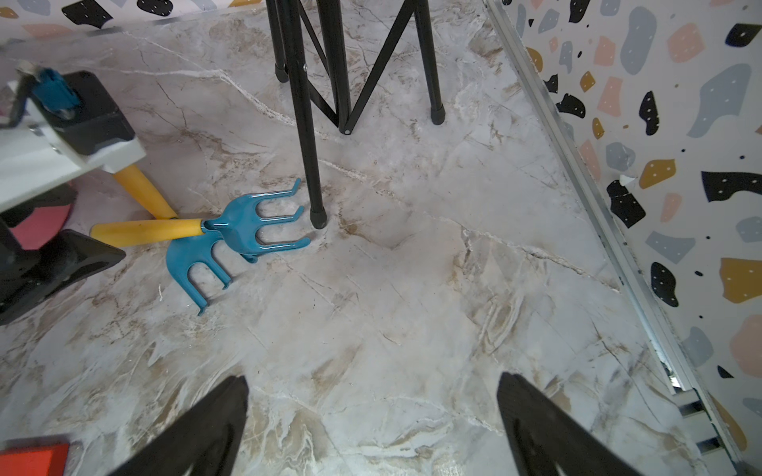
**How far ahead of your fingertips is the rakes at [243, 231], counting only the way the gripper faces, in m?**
0.203

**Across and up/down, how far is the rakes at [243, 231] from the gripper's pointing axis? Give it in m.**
left by 0.149, down by 0.039

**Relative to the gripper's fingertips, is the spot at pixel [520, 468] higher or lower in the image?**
lower

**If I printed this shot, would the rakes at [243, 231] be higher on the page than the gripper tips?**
yes

